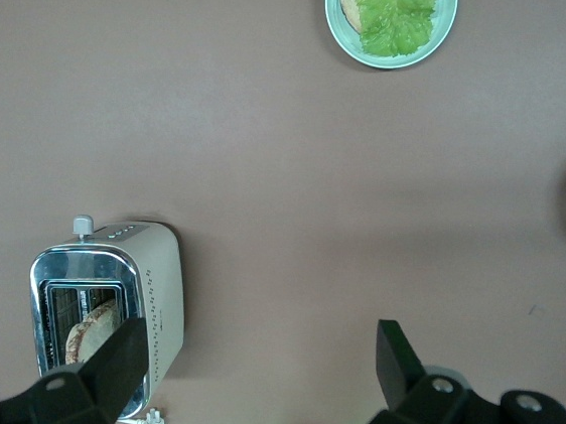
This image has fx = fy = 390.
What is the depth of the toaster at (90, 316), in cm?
54.9
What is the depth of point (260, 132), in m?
0.641
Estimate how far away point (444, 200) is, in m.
0.641
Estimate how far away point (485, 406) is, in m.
0.105
